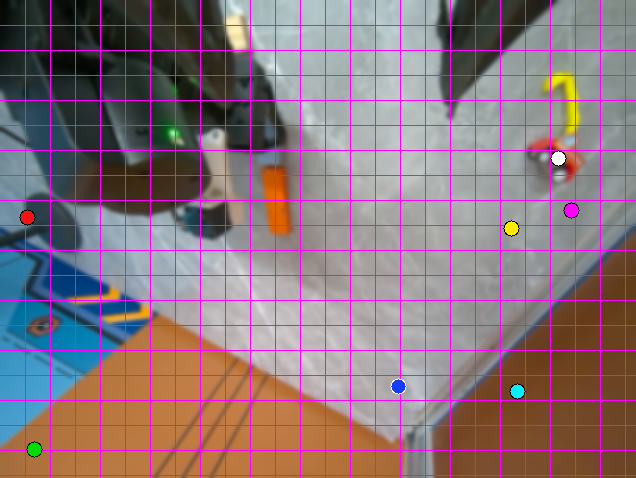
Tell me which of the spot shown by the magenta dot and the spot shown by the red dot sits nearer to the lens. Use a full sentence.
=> Depth-wise, of the spot shown by the magenta dot and the spot shown by the red dot, the nearer is the spot shown by the magenta dot.
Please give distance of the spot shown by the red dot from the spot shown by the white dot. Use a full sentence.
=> The distance separating the spot shown by the red dot and the spot shown by the white dot is roughly 34 in.
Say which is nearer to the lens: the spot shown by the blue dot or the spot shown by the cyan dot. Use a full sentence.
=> Of the spot shown by the blue dot and the spot shown by the cyan dot, the one in front from the camera's view is the spot shown by the cyan dot.
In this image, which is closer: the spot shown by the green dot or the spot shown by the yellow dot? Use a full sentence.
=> Measured from the camera, the closer of the spot shown by the green dot and the spot shown by the yellow dot is the spot shown by the yellow dot.
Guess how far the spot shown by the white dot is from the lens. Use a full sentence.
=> The camera depth at the spot shown by the white dot is 9 in.
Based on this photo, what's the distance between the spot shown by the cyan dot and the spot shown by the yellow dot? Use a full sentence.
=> The distance of the spot shown by the cyan dot from the spot shown by the yellow dot is about 9 in.
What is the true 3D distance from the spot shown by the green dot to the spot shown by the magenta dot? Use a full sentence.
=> In the real scene, the spot shown by the green dot and the spot shown by the magenta dot are separated by 30 in, point to point.
